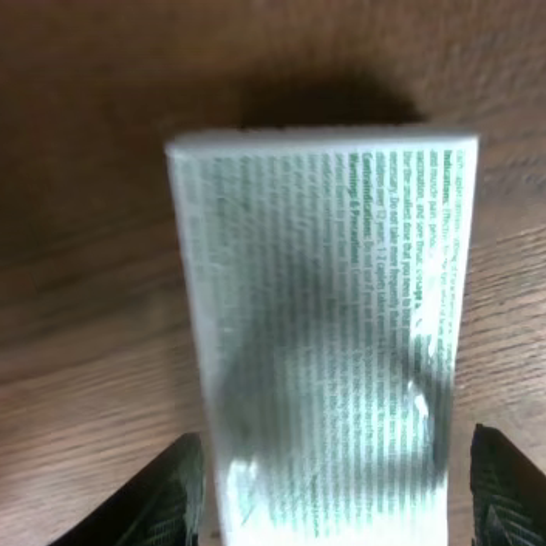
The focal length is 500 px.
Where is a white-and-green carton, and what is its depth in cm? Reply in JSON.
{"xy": [325, 211], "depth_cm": 8.0}
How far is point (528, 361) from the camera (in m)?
0.124
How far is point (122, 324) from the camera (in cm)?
12.5
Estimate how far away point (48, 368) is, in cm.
12.9
